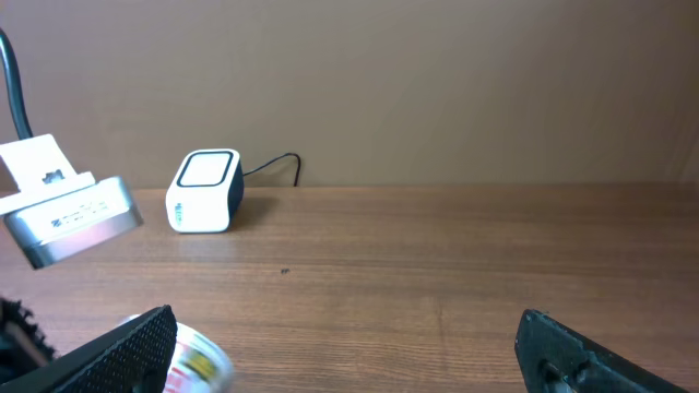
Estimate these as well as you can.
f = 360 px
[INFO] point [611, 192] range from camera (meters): 0.569
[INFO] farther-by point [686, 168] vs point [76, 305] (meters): 0.200
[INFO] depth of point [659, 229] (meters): 0.465
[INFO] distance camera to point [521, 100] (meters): 0.554
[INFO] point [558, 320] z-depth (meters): 0.333
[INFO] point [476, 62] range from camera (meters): 0.534
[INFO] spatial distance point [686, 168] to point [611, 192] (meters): 0.139
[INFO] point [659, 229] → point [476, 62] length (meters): 0.336
